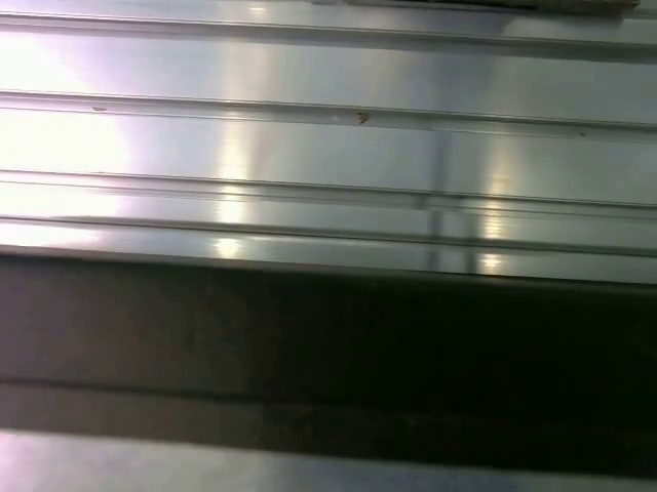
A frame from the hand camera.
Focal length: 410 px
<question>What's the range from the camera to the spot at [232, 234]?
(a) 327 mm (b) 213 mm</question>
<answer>(b)</answer>
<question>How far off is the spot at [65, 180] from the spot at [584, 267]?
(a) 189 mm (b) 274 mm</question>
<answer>(b)</answer>
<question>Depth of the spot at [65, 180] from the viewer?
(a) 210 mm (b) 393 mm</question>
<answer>(a)</answer>
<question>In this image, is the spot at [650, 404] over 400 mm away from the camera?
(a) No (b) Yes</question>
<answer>(a)</answer>
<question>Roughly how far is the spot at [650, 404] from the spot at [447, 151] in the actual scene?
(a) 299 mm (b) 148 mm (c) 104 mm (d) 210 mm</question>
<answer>(b)</answer>
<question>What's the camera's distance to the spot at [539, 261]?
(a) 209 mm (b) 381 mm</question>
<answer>(a)</answer>
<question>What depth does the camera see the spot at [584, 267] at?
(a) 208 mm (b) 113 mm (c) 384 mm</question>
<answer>(a)</answer>
